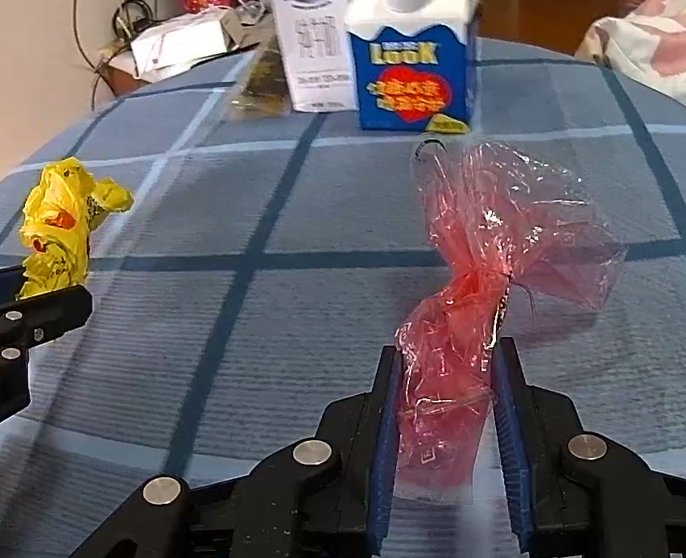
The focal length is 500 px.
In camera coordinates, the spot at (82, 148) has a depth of 36.3 cm.
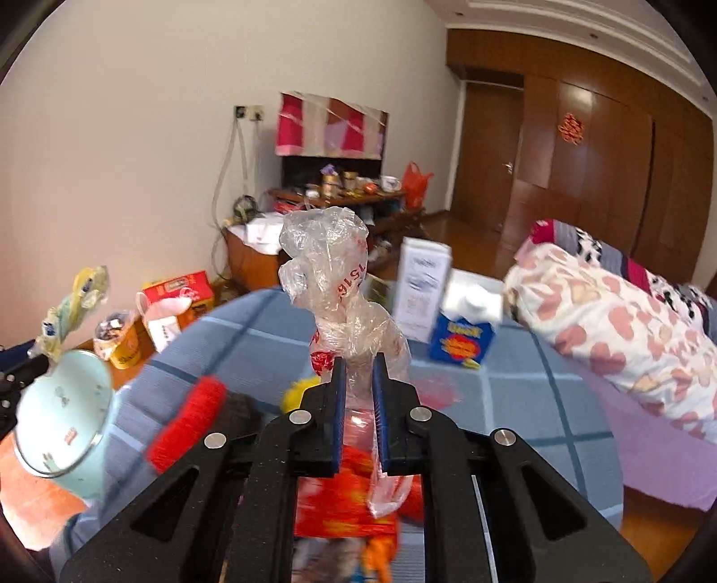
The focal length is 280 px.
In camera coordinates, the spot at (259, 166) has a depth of 139.5 cm.
